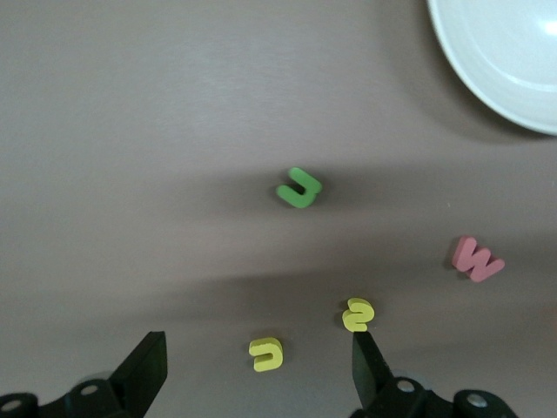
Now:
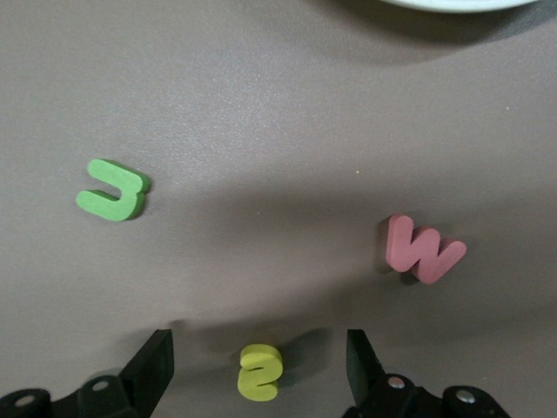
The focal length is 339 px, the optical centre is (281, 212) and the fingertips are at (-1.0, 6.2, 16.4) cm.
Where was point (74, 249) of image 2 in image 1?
[264, 219]
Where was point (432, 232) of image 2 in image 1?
[486, 251]
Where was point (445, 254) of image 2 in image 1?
[490, 266]
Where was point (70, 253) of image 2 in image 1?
[261, 222]
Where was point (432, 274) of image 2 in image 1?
[479, 276]
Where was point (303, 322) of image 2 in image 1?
[390, 290]
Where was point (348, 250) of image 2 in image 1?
[430, 251]
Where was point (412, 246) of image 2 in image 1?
[471, 257]
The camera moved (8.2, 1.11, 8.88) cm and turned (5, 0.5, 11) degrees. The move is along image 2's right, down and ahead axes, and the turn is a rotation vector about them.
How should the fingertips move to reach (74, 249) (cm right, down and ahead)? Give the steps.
Match in image 1: (264, 219)
Lens distortion: small
Corrected for the turn = (264, 219) rotated by (-5, -0.5, -11) degrees = (265, 252)
Parallax in x = 265 - 74 = 191 px
Pixels from centre = 265 - 281 = -16 px
Depth = (focal length * move right - pixels from centre * move ahead) / parallax = (339 * 8.2 - (-16) * 8.88) / 191 = (2779.8 - (-142.08)) / 191 = 2921.88 / 191 = 15.3 cm
Right of the camera: about -9.5 cm
Down from the camera: about 1.7 cm
From the fingertips = (right, down, depth) - fingertips = (-9.5, 1.7, 15.3) - (-1.0, 6.2, 16.4) = (-8.5, -4.5, -1.1) cm
Would closing now pinch that exact spot? no
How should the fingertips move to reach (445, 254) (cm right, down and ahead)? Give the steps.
Match in image 1: (490, 266)
Lens distortion: small
Corrected for the turn = (490, 266) rotated by (-5, -0.5, -11) degrees = (498, 255)
Parallax in x = 498 - 445 = 53 px
Pixels from centre = 498 - 281 = 217 px
Depth = (focal length * move right - pixels from centre * move ahead) / parallax = (339 * 8.2 - 217 * 8.88) / 53 = (2779.8 - 1926.96) / 53 = 852.84 / 53 = 16.1 cm
Right of the camera = (x - centre x) * depth / focal length = (445 - 281) * 16.1 / 339 = 7.8 cm
Down from the camera = (y - centre y) * depth / focal length = (254 - 212) * 16.1 / 339 = 2.0 cm
From the fingertips = (right, down, depth) - fingertips = (7.8, 2.0, 16.1) - (-1.0, 6.2, 16.4) = (8.8, -4.2, -0.3) cm
Would closing now pinch that exact spot? no
